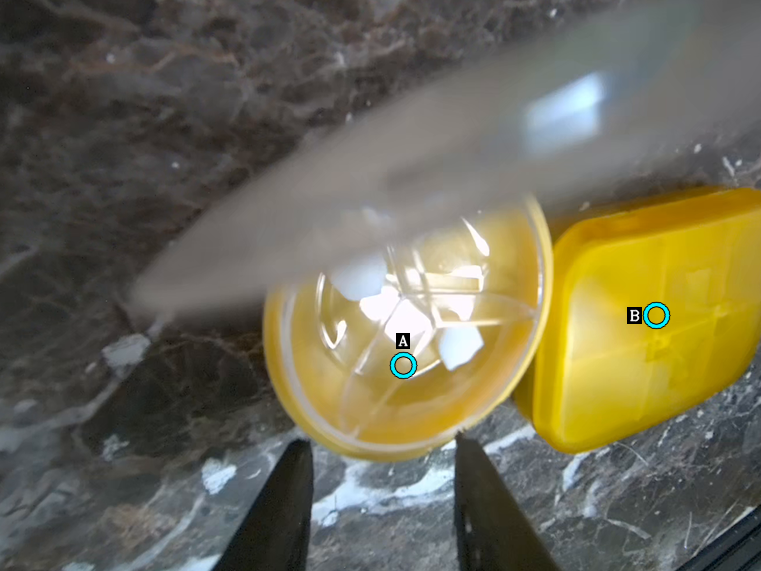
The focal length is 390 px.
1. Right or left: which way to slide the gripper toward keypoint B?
Right
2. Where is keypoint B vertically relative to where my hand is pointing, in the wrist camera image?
18 mm up
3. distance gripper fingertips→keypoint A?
Around 22 mm
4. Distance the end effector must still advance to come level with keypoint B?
Around 31 mm
